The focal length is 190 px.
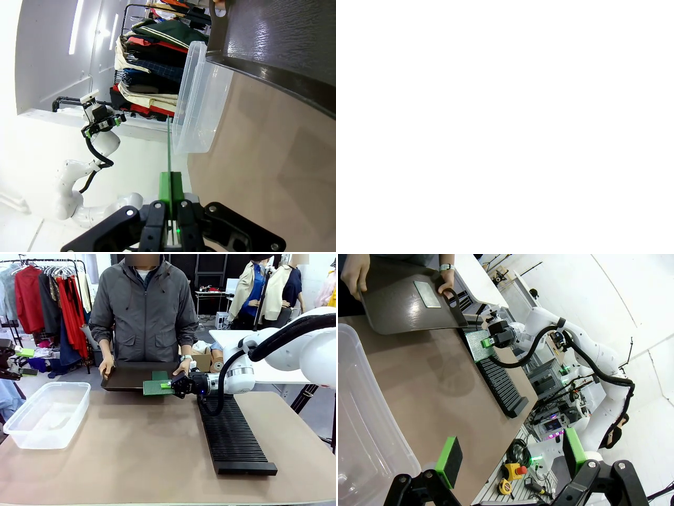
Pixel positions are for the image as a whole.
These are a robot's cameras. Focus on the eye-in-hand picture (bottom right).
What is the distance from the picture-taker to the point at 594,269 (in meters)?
3.284

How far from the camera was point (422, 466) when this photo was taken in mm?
387

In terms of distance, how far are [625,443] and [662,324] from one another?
2.817 meters

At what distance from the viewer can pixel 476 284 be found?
1.196 m

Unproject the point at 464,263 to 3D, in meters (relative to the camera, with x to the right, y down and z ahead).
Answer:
(-0.307, -0.888, 1.206)

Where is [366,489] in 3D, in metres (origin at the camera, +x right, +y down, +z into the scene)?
(-0.266, 0.205, 0.250)

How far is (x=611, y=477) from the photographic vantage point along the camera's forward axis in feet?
0.277

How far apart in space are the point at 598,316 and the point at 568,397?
223.2 centimetres

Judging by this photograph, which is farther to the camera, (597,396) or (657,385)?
(657,385)

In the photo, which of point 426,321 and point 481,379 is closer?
point 426,321

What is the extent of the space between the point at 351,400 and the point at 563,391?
2.604 m

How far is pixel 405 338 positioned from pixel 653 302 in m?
4.656

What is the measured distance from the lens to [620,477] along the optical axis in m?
0.076

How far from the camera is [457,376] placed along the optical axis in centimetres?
63.9

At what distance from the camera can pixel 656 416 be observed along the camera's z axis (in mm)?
3356

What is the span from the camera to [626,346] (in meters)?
3.608

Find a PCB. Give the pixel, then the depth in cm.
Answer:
(427,294), 56.8 cm
